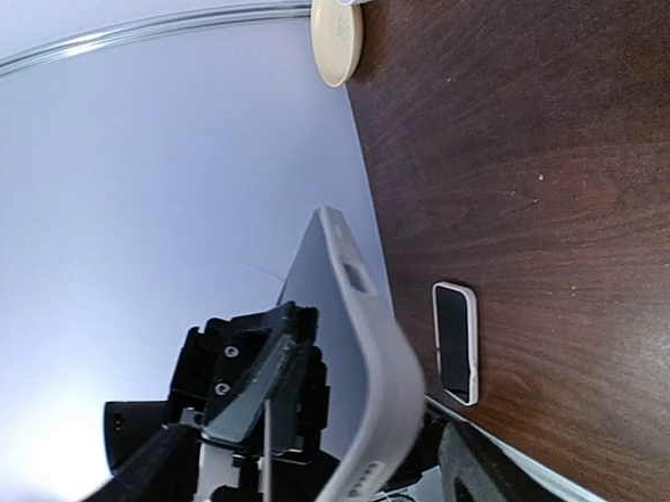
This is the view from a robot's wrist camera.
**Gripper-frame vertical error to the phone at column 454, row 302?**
down by 14.9 centimeters

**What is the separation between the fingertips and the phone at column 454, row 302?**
approx. 37.7 centimeters

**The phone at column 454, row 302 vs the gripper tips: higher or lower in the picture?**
higher

